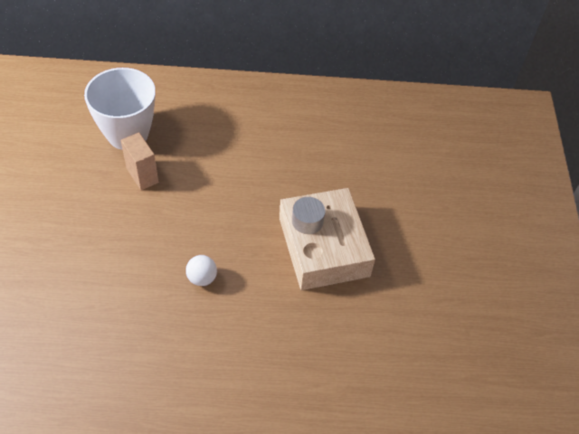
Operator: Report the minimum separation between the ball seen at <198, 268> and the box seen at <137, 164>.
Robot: 152 millimetres
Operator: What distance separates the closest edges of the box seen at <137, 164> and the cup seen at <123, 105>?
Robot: 12 millimetres
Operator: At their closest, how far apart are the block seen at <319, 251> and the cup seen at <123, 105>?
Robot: 226 millimetres
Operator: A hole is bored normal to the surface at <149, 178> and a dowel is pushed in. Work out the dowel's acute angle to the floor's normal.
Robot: 90°
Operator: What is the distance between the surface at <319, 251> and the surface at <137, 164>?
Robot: 278 millimetres
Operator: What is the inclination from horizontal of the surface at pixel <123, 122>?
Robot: 84°
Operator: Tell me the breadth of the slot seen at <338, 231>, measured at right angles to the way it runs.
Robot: 9 millimetres
